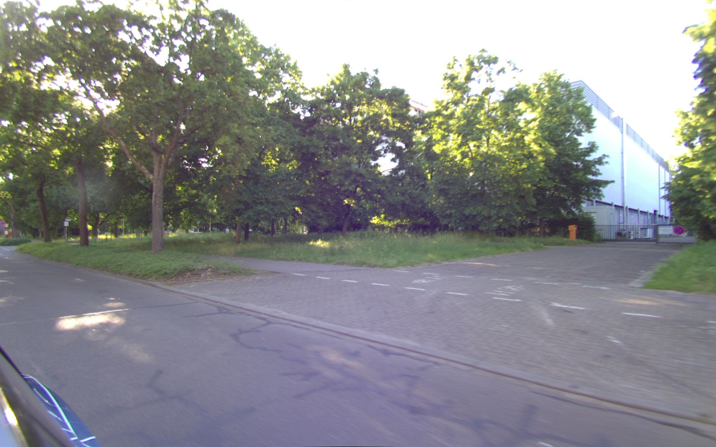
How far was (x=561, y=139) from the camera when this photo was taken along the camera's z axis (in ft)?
83.1

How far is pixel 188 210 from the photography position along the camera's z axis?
32.8 m

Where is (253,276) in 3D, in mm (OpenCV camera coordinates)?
(-3017, 1608, 11277)

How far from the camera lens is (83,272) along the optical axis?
50.2 ft

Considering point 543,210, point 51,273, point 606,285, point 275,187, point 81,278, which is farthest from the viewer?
point 543,210

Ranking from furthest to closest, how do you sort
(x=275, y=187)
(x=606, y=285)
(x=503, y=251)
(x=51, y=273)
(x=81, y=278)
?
(x=275, y=187) > (x=503, y=251) > (x=51, y=273) > (x=81, y=278) > (x=606, y=285)

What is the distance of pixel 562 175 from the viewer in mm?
26389

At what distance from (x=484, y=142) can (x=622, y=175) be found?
34.6 metres

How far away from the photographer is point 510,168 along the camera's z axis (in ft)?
69.3

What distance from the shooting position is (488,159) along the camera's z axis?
828 inches

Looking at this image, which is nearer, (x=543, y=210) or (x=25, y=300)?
(x=25, y=300)

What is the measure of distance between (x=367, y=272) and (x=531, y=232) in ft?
69.7

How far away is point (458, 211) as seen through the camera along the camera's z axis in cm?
2149

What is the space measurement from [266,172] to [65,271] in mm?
9891

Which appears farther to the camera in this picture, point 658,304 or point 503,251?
point 503,251

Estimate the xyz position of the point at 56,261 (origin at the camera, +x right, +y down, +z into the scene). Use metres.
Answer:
(-15.72, 2.01, 19.76)

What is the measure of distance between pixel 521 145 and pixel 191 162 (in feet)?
71.4

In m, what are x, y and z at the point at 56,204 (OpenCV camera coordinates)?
(-36.97, -2.21, 46.56)

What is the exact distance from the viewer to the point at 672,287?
743cm

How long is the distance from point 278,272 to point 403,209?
1088 centimetres

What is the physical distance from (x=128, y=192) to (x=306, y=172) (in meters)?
15.3

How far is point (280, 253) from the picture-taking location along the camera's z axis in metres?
17.3

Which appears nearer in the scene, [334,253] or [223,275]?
[223,275]
